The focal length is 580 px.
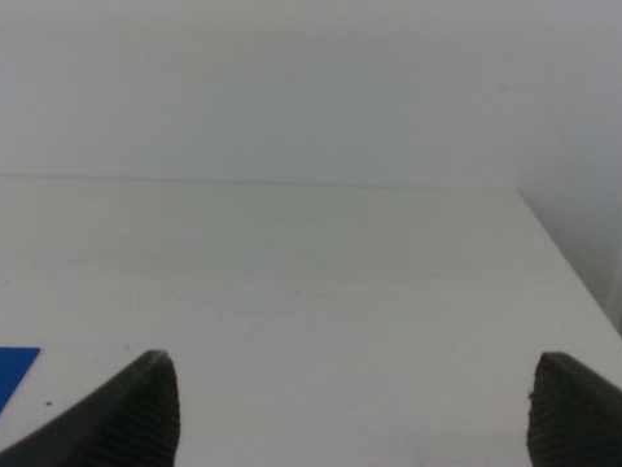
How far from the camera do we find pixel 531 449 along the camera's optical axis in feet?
0.387

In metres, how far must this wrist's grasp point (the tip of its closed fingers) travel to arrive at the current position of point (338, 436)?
0.218

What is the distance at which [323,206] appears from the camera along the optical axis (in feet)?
1.994

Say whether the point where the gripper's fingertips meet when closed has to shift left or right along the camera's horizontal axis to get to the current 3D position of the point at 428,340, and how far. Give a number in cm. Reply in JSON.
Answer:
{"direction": "right", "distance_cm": 7.3}

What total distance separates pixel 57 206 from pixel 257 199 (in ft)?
0.648

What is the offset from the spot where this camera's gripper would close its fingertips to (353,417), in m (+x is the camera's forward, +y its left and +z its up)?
(0.217, -0.015, -0.073)

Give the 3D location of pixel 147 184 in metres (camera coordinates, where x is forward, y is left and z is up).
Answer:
(0.648, 0.180, 0.053)

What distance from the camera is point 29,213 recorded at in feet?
1.875

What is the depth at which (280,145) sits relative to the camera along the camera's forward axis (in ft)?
2.103

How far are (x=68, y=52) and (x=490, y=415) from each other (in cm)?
52.0

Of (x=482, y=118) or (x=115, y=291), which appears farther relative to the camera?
(x=482, y=118)

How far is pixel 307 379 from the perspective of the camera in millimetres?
365

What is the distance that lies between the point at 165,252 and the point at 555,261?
34.2 centimetres

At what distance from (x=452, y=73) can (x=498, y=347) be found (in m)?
0.321

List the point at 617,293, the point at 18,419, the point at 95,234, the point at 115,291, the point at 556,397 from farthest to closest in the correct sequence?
the point at 617,293 → the point at 95,234 → the point at 115,291 → the point at 18,419 → the point at 556,397

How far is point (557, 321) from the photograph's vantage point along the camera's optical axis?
1.418 ft

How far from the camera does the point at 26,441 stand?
0.263ft

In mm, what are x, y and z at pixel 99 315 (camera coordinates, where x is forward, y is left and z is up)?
(420, 151, -59)

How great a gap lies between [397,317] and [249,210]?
0.736ft

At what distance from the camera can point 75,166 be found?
651mm

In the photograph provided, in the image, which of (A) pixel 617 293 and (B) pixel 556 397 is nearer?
(B) pixel 556 397

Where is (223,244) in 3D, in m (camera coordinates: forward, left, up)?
(0.524, 0.078, -0.010)

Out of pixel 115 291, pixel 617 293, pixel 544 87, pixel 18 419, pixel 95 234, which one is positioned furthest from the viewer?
pixel 617 293

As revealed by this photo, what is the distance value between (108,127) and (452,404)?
1.529 ft

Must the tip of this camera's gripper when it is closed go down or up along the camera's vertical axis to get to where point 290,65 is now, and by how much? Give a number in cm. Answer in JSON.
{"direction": "up", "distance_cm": 20.5}

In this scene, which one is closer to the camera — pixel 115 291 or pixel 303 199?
pixel 115 291

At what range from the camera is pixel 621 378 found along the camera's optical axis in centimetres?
37.5
